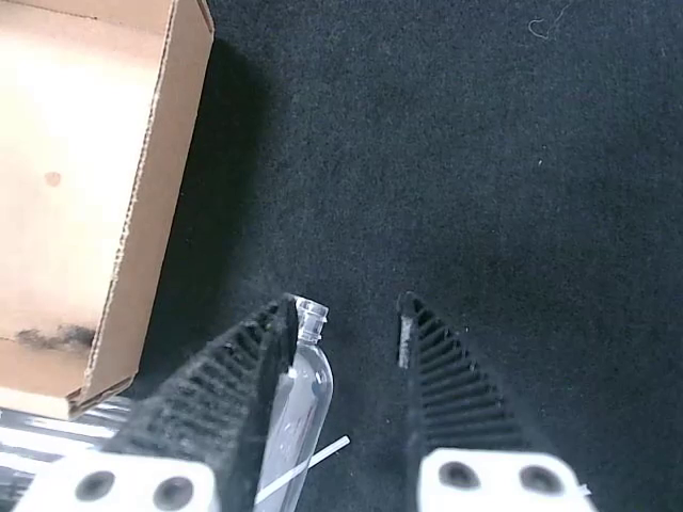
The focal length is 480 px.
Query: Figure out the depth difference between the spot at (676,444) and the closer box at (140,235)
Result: 3.4 cm
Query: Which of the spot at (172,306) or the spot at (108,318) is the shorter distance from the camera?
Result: The spot at (108,318)
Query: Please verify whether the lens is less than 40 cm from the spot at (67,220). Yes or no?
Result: Yes
